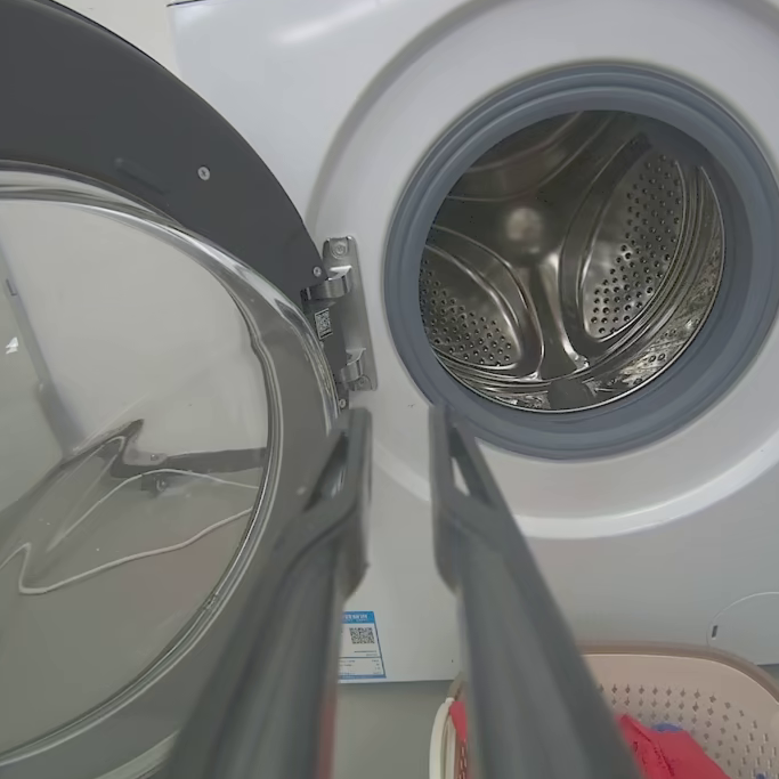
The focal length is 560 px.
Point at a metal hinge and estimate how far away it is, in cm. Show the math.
Location: (334, 299)
Edge pixels: (326, 242), (349, 389)
Size in pixels = √((349 - 326)² + (389 - 242)²) = 149 px
Physical size ≈ 12.7 cm
Depth = focal length · physical size / size in pixels = 560 · 12.7 / 149 = 47.7 cm
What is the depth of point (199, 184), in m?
0.33
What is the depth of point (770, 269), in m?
0.46
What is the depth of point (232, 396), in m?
0.35
